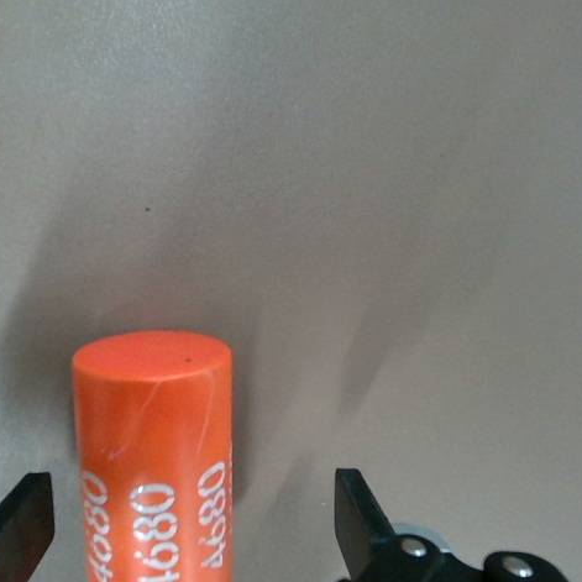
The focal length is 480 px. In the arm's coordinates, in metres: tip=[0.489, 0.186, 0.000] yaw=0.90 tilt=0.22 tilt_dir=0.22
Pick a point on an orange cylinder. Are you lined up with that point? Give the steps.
Orange cylinder: pixel (158, 463)
Spot straight below the gripper: (196, 481)
Gap right in the image ≈ -0.012 m
Gap up in the image ≈ 0.028 m
Image right, in the arm's axes = (cos(yaw), sin(yaw)) = (cos(0.90), sin(0.90)) = (0.622, 0.783)
Image up, in the arm's axes = (-sin(yaw), cos(yaw)) = (-0.783, 0.622)
Move = gap right × image right + gap up × image up = -0.012 × (0.622, 0.783) + 0.028 × (-0.783, 0.622) = (-0.029, 0.008) m
Goal = tip + move = (0.489, 0.186) + (-0.029, 0.008) = (0.460, 0.194) m
Length of the move = √((-0.029)² + 0.008²) = 0.030 m
Lined up (within 0.02 m)? 0.030 ≥ 0.02, so no
